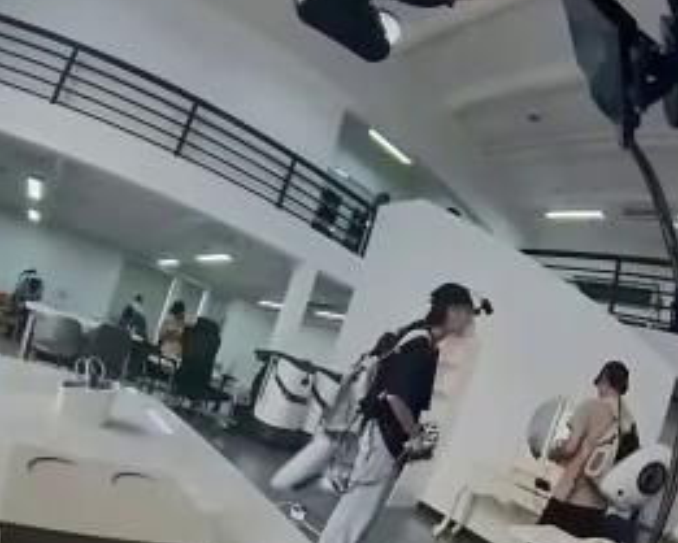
camera-to-point at <520, 471> distance - 11.9 ft
camera-to-black railing at <136, 118> distance - 13.4 ft
the point at <346, 94> distance from lens - 20.2 ft
farther from lens, the point at <281, 406> or the point at <287, 344> - The point at <287, 344>
